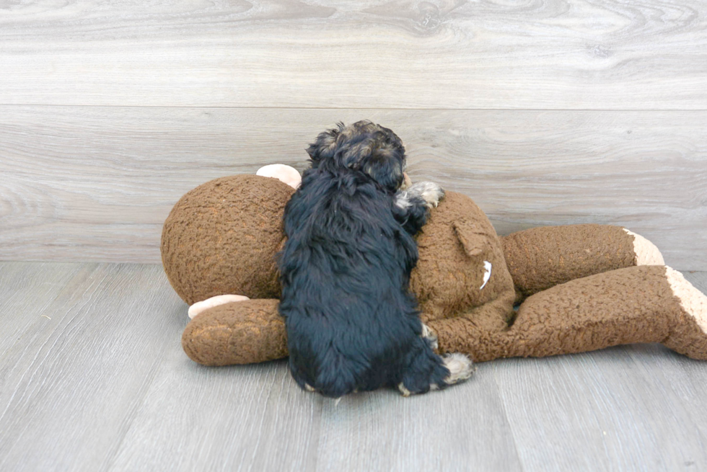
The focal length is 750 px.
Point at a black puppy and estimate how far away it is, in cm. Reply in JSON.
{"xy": [357, 270], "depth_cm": 77.7}
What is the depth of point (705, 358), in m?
0.844
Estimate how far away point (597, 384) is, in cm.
81.7
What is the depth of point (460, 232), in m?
0.838
